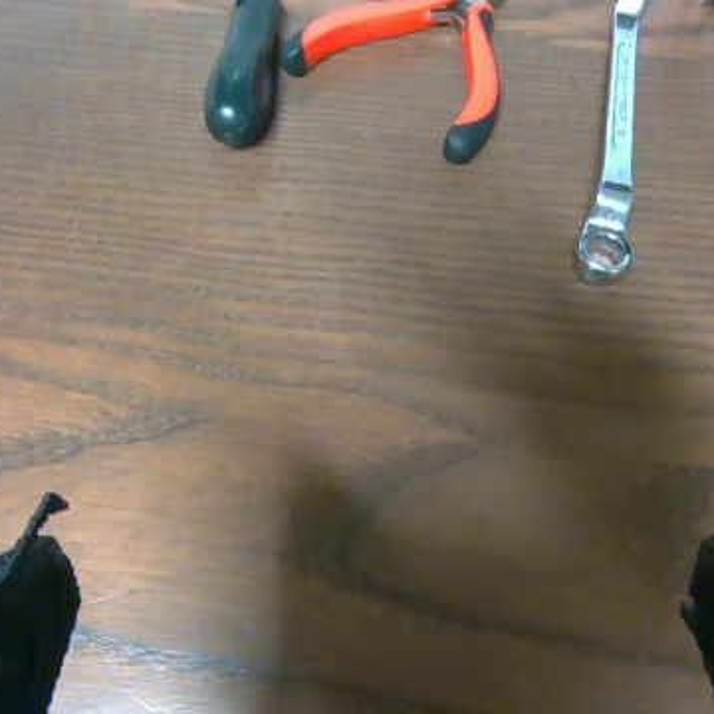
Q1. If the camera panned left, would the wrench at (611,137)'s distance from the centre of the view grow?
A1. yes

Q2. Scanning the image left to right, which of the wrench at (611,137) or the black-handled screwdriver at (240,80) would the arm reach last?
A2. the wrench

